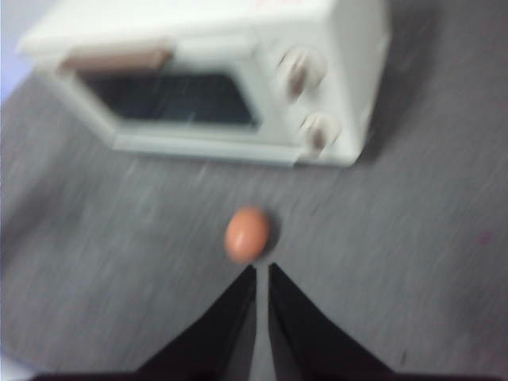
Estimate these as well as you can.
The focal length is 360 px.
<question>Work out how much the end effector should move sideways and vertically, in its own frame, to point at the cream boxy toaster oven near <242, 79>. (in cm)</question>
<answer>Left 1.7cm, then up 4.7cm.</answer>
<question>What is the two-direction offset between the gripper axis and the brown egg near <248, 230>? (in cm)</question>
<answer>Left 1.3cm, then down 9.9cm.</answer>
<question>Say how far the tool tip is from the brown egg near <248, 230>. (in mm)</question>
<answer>241mm.</answer>
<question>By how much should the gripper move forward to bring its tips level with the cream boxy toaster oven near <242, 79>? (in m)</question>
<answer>0.241m.</answer>
